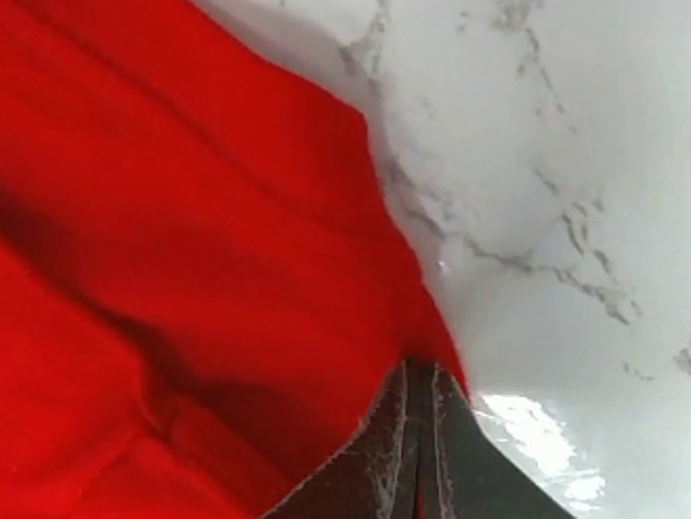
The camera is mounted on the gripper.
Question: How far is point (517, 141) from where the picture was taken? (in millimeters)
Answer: 136

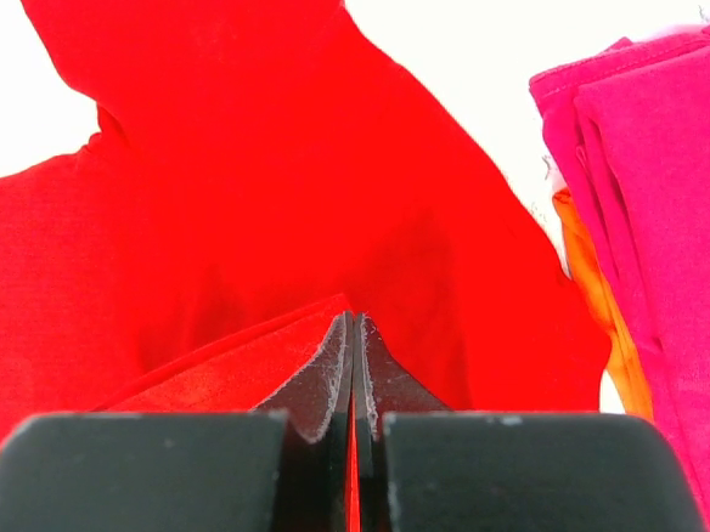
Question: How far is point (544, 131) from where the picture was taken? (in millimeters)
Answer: 198

